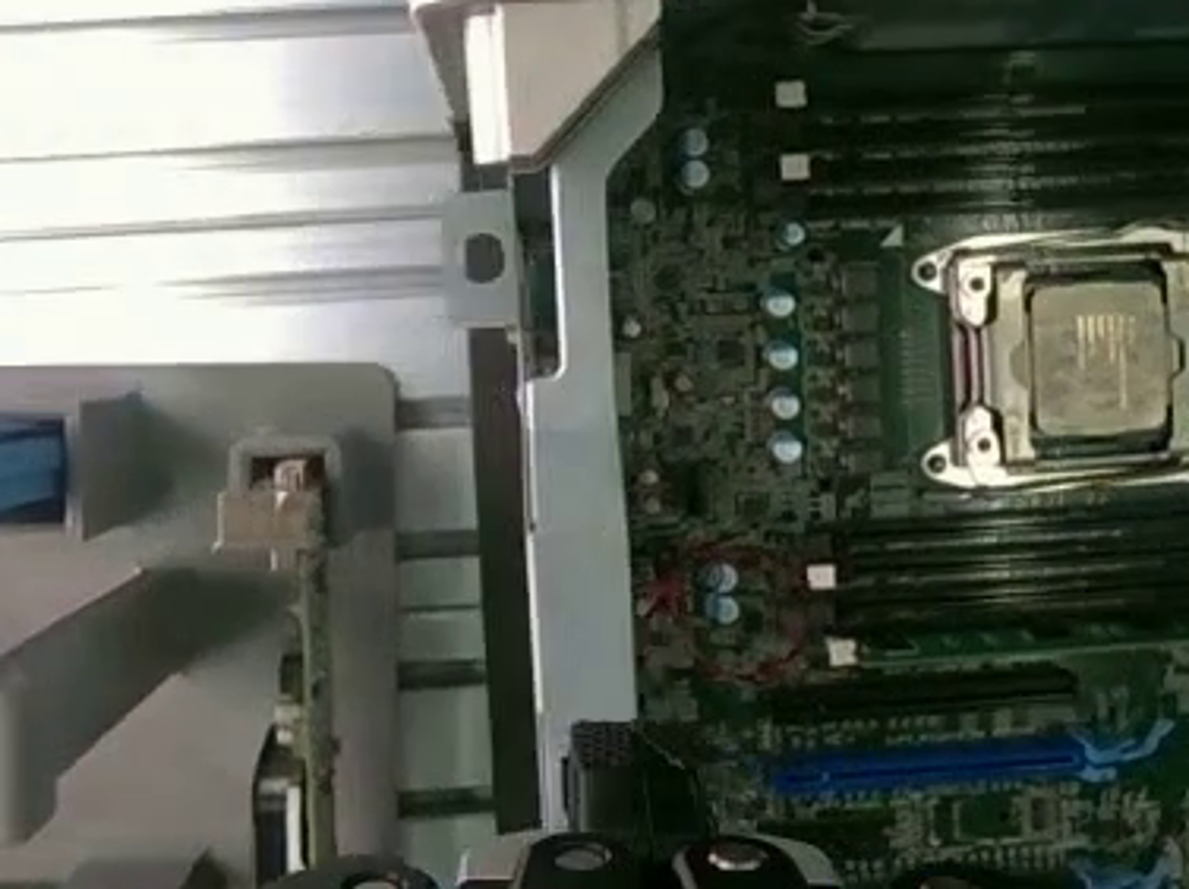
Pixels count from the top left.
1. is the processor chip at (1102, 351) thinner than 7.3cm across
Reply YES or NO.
YES
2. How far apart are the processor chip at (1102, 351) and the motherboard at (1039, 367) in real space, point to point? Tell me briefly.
About 1.9cm apart.
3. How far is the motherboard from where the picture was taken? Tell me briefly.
Depth: 35.7cm.
